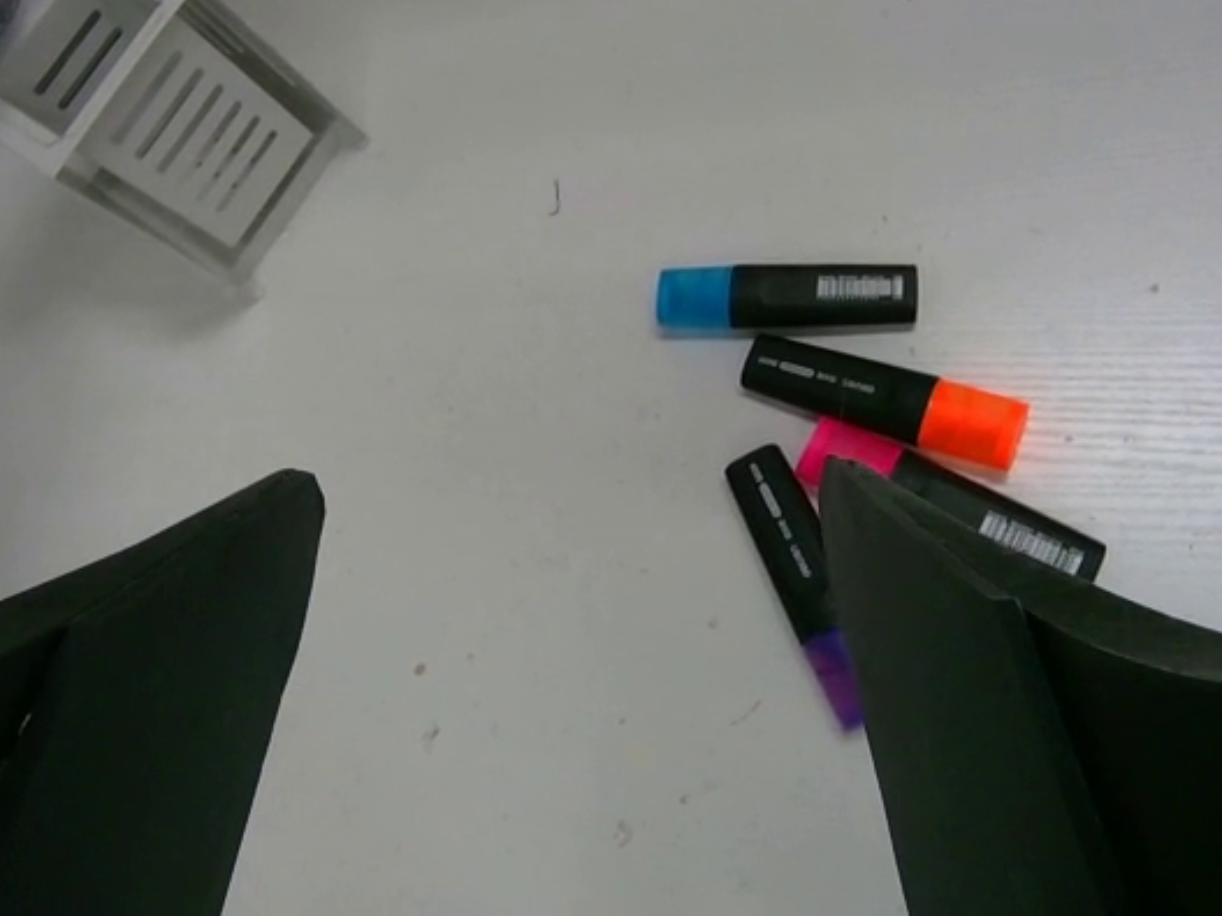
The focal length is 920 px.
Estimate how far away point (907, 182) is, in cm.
38.2
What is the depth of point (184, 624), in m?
0.101
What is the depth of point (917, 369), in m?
0.356
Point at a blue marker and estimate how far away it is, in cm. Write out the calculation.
Position in the image: (713, 300)
Edge pixels: (657, 296), (917, 296)
Size in the image = 917 − 657 = 260 px
Actual size ≈ 10.4 cm
Distance = focal length × actual size ÷ size in the image = 920 × 10.4 ÷ 260 = 36.8 cm
